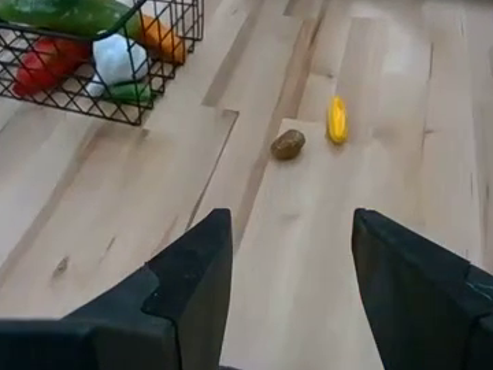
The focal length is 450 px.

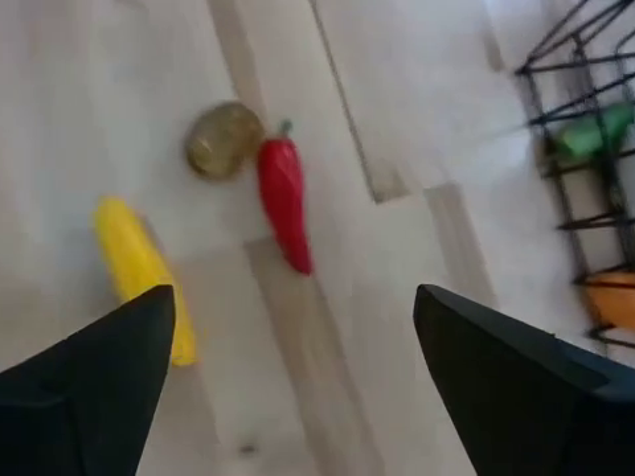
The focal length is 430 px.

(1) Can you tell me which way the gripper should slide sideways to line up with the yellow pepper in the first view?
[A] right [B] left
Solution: [A]
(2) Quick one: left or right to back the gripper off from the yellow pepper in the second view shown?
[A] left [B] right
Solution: [B]
